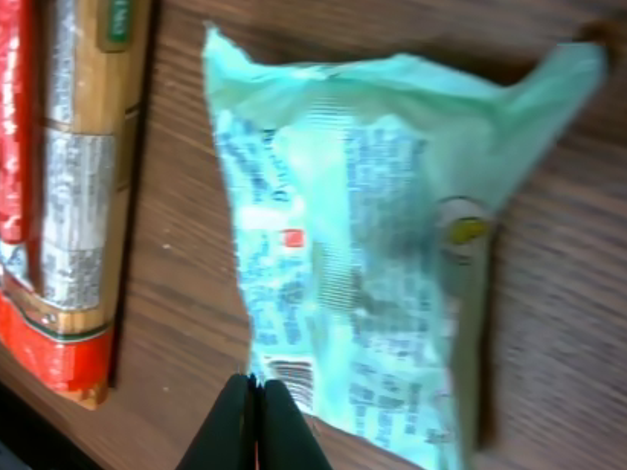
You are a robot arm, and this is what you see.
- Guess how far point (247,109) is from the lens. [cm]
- The distance between the lens and point (247,109) is 10.8 cm.
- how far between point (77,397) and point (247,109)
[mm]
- Measured point to point, point (77,397) and point (247,109) are 190 mm apart.
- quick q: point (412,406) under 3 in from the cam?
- no
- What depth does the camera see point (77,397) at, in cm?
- Looking through the camera, point (77,397) is about 22.9 cm away.
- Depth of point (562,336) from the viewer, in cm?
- Relative to the camera, point (562,336) sits at a depth of 12.8 cm.
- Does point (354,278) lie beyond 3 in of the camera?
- yes
